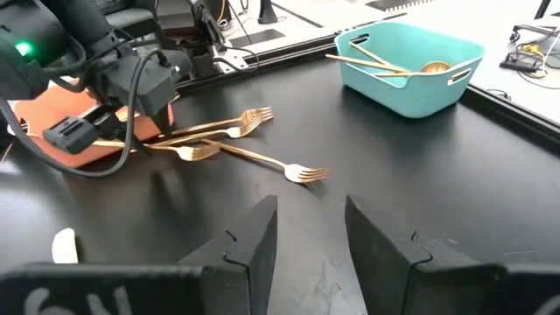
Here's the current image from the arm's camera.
**Question:** What's the lateral misalignment of the gold fork @ (189,153) relative to the jaws?
**Answer:** 147 mm to the left

**Question:** Hand frame: the white-handled knife's up/down offset from the tool axis?
**Answer:** 139 mm down

**Question:** Which way is the teal bin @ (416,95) from the fingertips, left or right, and how far?
**Answer:** 174 mm to the right

**Question:** what's the forward distance to the gold utensil @ (302,175) from the fingertips along the gripper's axis
**Answer:** 233 mm

**Question:** Is the gold fork @ (189,153) beyond where the jaws end up after a 200 mm advance along their pointing direction? Answer yes or no.
**Answer:** yes

**Question:** distance left right from fingers to the white-handled knife?
**Answer:** 241 mm to the left

**Question:** How far ahead of the fingertips is the white-handled knife, measured along the gripper's pointing direction?
**Answer:** 144 mm

